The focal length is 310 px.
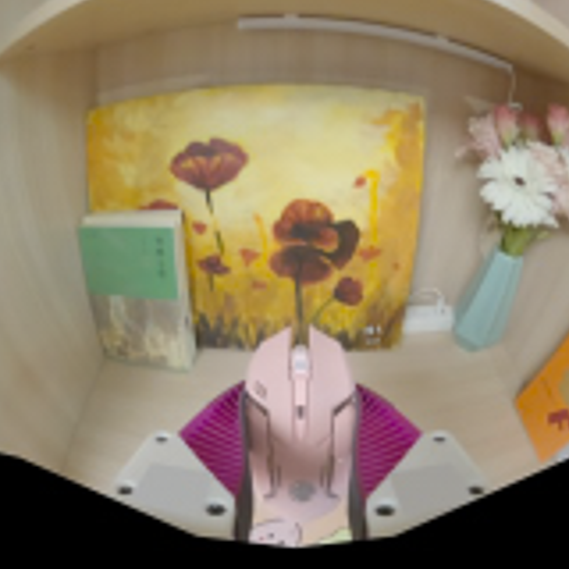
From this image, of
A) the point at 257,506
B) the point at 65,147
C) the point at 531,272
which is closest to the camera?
the point at 257,506

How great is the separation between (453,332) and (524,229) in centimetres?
25.5

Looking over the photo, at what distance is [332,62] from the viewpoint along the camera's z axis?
1.137 ft

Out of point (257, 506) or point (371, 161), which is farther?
point (371, 161)

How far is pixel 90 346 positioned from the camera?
432 mm

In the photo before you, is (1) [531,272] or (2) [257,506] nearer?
(2) [257,506]

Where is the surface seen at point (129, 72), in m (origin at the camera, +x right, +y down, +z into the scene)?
(-0.241, -0.315, 0.345)

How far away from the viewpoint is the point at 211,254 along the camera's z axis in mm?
436

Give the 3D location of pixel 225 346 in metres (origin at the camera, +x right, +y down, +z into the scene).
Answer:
(-0.097, 0.103, 0.502)

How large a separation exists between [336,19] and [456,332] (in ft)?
1.728

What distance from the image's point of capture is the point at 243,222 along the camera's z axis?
414 millimetres

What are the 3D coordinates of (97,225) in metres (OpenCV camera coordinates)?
(-0.267, -0.079, 0.380)

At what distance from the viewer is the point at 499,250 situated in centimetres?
38.3

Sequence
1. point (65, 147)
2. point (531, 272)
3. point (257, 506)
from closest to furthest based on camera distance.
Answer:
point (257, 506)
point (65, 147)
point (531, 272)

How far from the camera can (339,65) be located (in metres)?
0.349

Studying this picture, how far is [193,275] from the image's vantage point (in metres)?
0.450

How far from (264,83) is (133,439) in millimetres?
532

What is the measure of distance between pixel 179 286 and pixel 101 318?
16.4cm

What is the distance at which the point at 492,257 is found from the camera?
0.396 m

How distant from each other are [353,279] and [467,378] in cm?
26.9

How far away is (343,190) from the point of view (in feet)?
1.278

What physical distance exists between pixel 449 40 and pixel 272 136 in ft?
0.948
